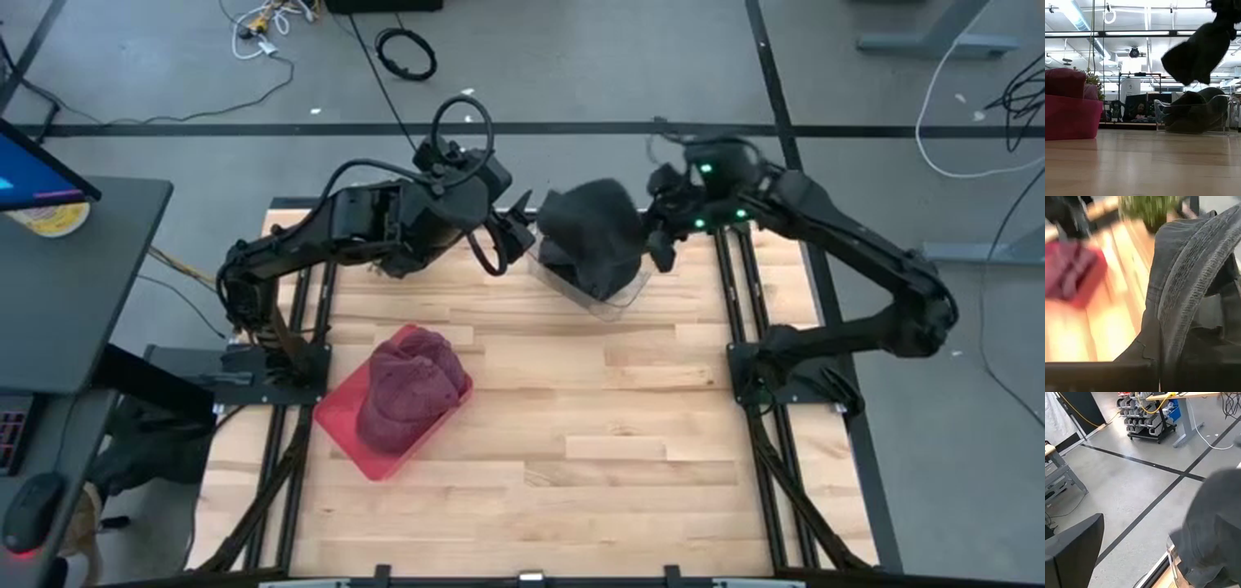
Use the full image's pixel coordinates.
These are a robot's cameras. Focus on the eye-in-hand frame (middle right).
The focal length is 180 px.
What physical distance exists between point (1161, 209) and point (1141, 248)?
15.0cm

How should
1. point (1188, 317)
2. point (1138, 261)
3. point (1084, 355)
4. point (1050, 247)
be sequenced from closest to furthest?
point (1188, 317)
point (1084, 355)
point (1138, 261)
point (1050, 247)

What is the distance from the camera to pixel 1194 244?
3.62 inches

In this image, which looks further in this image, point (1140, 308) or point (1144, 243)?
point (1144, 243)

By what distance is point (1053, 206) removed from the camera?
0.537 m

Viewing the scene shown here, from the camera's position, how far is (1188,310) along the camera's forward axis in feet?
0.248

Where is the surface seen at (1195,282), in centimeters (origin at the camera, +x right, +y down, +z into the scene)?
(2.3, -0.5, 7.5)

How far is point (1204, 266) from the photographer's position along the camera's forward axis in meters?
0.075

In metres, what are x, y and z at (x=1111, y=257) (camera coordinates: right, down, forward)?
(-0.105, -0.120, 0.584)

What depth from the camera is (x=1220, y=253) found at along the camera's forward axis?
2.89 inches

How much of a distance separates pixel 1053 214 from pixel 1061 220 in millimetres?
43

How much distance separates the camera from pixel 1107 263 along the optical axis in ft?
1.879

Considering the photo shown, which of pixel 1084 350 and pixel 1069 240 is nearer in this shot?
pixel 1084 350

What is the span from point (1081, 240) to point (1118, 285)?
276 millimetres

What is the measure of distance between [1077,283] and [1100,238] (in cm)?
26.1

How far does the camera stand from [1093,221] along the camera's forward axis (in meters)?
0.687

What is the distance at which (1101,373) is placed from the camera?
0.035 metres
